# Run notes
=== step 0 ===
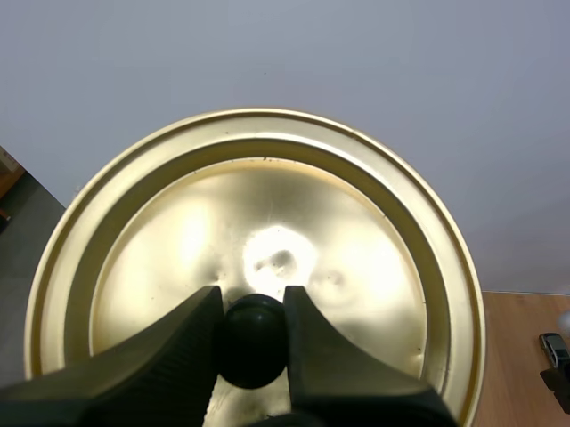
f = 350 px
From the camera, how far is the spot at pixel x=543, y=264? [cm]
47.3
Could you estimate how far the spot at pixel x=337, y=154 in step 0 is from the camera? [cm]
15.0
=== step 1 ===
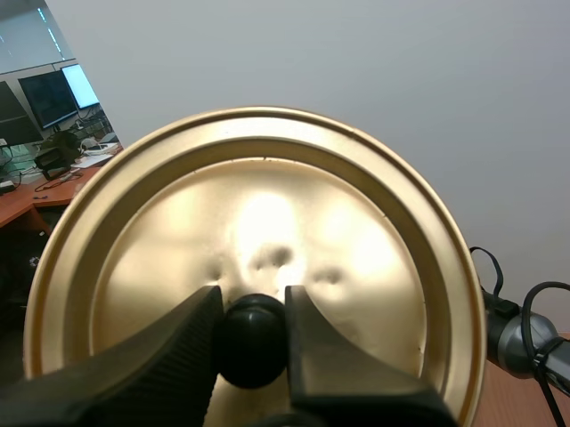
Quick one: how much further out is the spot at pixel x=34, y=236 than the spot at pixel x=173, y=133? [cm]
170.0
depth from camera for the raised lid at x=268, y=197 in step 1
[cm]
15.2
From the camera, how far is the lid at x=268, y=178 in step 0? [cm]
15.7
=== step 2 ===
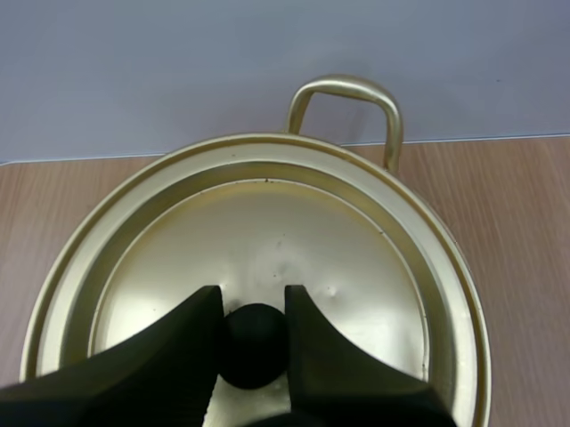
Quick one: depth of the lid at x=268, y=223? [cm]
14.8
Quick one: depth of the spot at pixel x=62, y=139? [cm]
23.1
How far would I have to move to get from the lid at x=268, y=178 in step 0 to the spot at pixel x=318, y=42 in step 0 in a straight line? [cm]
17.6
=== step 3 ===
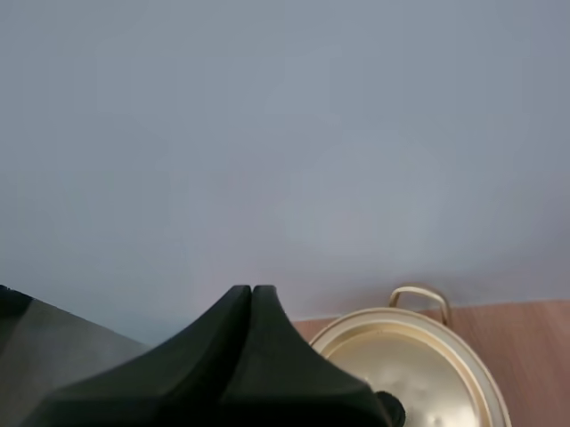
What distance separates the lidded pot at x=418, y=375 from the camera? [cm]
28.1
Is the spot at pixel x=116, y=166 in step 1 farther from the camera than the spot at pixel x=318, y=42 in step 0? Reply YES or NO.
NO.
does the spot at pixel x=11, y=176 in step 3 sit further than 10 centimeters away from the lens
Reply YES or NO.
YES.
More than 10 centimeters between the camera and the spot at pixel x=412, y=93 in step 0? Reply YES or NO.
YES.
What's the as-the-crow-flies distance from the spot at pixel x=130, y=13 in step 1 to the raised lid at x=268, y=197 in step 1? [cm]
45.0
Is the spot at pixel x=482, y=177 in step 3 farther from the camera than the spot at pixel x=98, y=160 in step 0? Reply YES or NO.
NO.
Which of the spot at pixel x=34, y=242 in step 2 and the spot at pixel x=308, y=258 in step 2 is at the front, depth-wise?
spot at pixel x=308, y=258 in step 2
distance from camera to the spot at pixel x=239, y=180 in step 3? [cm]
22.4
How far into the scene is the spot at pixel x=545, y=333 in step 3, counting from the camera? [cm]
32.7
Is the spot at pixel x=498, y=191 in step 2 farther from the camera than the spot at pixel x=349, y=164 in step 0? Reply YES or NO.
YES.
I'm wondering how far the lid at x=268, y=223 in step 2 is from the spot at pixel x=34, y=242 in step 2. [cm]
19.9
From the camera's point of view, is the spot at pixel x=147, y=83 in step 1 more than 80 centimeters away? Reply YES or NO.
NO.
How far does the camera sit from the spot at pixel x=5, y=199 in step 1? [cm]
201.9
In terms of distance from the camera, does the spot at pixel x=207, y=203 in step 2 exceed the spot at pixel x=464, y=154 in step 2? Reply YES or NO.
NO.
